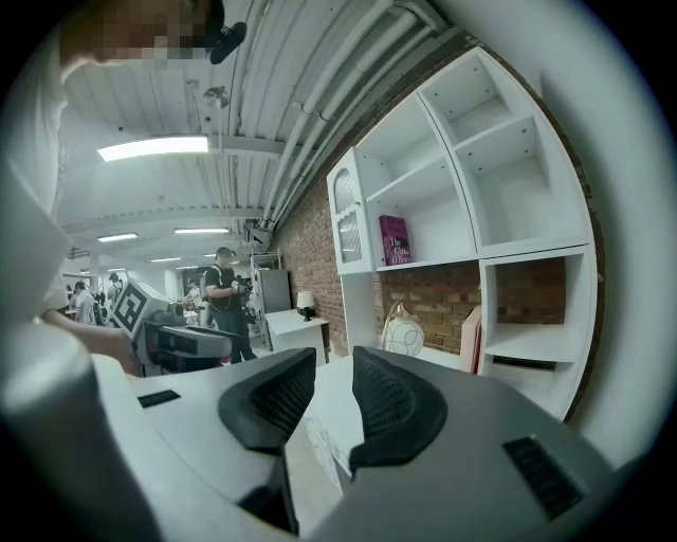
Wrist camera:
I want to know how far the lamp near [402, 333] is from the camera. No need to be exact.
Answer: ~0.43 meters
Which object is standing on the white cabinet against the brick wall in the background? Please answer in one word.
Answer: Lamp
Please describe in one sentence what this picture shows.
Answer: A wide-angle view over a gripper with black fingertips shows an indoor workspace with a white shelving unit against a brick wall, a small table lamp, and several people in the background.
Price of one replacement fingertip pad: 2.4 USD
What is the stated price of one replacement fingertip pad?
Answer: The stated price is 2.4 USD.
